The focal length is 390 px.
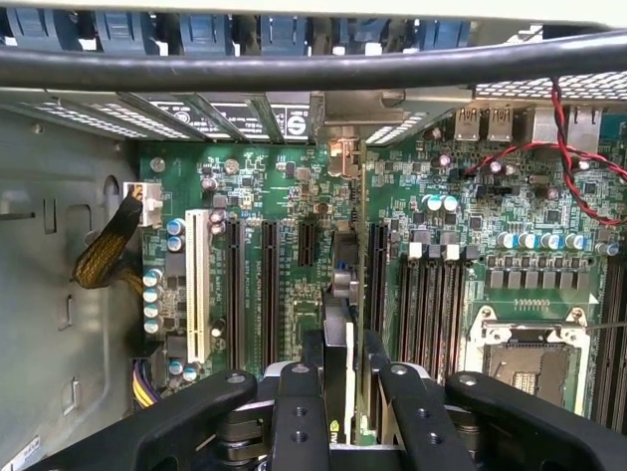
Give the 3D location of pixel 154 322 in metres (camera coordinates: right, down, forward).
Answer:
(-0.091, 0.049, 0.222)

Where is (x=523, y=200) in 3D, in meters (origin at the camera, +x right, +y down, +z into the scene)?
(0.122, -0.020, 0.227)

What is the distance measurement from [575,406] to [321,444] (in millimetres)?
240

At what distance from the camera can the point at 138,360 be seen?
20.8 cm

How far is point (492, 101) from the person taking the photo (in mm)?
188

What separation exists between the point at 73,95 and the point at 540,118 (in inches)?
7.91

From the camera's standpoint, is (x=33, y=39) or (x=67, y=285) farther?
(x=67, y=285)

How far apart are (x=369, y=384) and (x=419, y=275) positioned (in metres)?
0.117

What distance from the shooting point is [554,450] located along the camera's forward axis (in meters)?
0.079

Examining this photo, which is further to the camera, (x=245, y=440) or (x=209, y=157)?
(x=209, y=157)

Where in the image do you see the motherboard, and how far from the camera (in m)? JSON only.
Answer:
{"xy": [282, 195], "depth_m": 0.224}

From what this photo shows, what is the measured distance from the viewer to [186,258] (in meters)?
0.214

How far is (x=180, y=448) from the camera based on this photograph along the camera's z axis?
0.085m

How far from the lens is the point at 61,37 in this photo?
0.097 meters

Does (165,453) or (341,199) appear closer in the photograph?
(165,453)

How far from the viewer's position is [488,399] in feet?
0.311

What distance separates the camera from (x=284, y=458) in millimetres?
70

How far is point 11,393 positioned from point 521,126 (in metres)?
0.255

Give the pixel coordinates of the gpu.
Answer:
[340,294]
